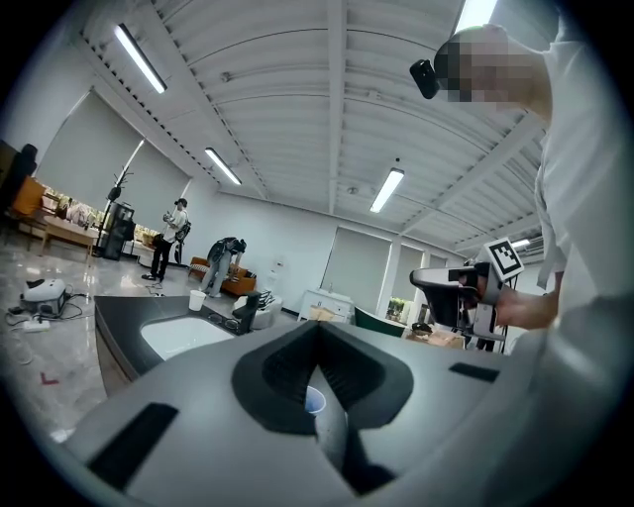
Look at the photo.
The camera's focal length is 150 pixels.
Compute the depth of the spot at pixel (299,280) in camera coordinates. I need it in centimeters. 362.1 cm
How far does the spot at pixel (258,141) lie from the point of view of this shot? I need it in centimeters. 209.5 cm
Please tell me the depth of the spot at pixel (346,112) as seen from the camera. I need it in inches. 52.8 in
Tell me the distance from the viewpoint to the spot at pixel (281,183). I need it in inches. 130.7 in
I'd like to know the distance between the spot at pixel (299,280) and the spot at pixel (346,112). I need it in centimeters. 335.6 cm
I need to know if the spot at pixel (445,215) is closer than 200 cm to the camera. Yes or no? No
